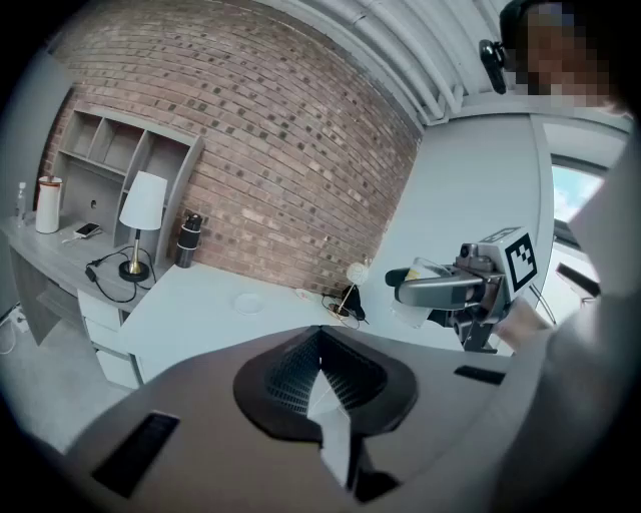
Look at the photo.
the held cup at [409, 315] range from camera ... 163 millimetres
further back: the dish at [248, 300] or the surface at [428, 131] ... The surface at [428, 131]
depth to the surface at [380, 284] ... 1182 millimetres
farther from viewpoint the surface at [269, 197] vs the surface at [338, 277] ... The surface at [338, 277]
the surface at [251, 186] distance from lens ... 712 millimetres
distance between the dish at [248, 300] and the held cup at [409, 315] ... 641 millimetres
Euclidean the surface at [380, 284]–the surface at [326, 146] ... 1080 millimetres
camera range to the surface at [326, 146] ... 809 millimetres
